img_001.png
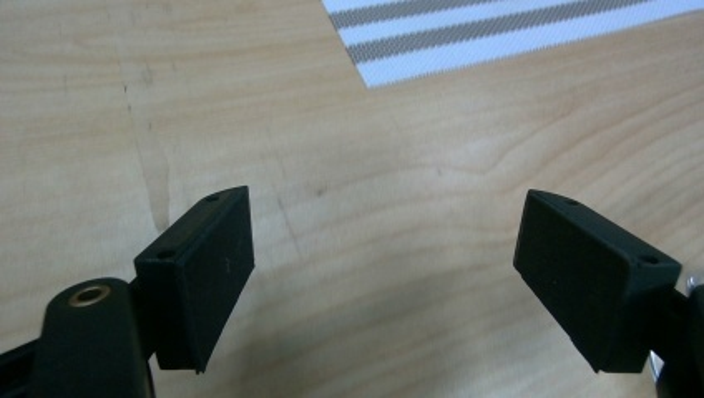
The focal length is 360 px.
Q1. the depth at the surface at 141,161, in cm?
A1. Somewhere near 13.1 centimetres.

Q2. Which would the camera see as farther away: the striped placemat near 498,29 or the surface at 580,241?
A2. The more distant is the striped placemat near 498,29.

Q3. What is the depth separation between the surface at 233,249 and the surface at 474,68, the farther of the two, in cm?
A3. Roughly 8.5 centimetres.

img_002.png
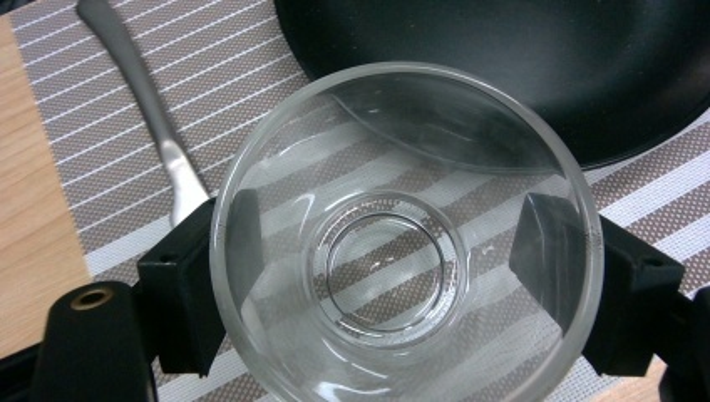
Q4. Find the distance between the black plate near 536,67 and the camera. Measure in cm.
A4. Maybe 16.9 centimetres.

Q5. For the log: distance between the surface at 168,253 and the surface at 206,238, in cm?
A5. My estimate is 0.8 centimetres.

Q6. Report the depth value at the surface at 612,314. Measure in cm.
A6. Looks like 6.8 centimetres.

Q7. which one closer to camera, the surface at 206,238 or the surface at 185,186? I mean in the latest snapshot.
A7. The surface at 206,238, I think.

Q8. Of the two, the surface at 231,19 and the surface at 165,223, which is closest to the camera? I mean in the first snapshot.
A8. The surface at 165,223 is nearer.

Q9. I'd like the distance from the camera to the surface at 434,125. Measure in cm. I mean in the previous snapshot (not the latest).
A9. Around 15.3 centimetres.

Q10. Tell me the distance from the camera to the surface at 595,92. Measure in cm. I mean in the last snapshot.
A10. Looks like 16.0 centimetres.

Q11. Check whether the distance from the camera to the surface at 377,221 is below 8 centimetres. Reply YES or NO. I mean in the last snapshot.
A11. NO

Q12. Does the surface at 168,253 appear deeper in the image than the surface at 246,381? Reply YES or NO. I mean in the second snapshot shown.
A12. NO

